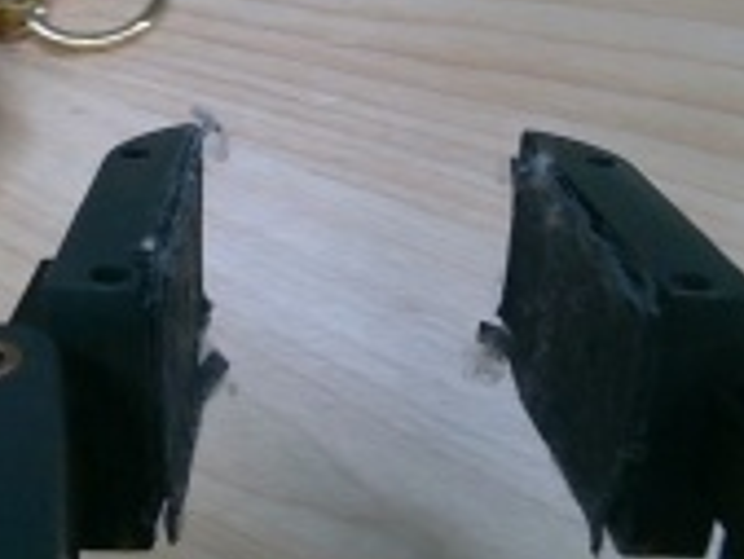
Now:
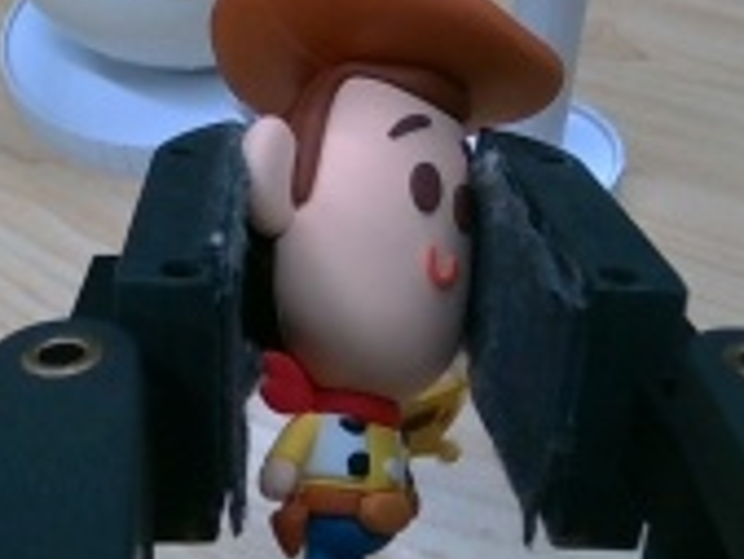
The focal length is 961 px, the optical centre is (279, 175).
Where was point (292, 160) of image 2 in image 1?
moved
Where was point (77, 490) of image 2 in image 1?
on the gripper
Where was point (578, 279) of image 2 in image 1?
on the gripper
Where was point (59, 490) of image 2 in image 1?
on the gripper
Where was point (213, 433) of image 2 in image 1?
on the gripper
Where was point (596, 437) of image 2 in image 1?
on the gripper
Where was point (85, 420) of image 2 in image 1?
on the gripper
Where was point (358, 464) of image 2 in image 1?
moved
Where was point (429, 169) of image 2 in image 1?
moved
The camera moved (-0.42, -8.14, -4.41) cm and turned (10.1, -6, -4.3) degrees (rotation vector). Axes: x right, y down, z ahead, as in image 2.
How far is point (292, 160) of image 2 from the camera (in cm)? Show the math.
Match in image 1: it moved, so can't triangulate
Depth by eye ≈ 9.8 cm
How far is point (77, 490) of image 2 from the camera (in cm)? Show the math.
Match in image 1: it moves with the camera, so can't triangulate
Depth by eye ≈ 5.7 cm
